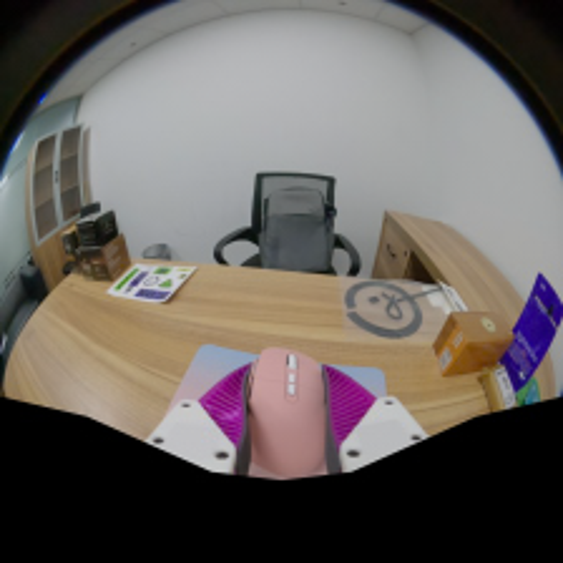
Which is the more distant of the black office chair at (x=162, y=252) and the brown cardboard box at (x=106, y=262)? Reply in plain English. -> The black office chair is the farther one.
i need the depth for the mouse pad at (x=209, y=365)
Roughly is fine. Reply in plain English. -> It's about 277mm away.
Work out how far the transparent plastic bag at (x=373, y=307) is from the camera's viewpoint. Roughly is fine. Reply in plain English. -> 388mm from the camera.
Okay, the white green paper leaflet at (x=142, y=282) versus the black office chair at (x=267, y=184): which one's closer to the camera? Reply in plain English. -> The nearer one is the white green paper leaflet.
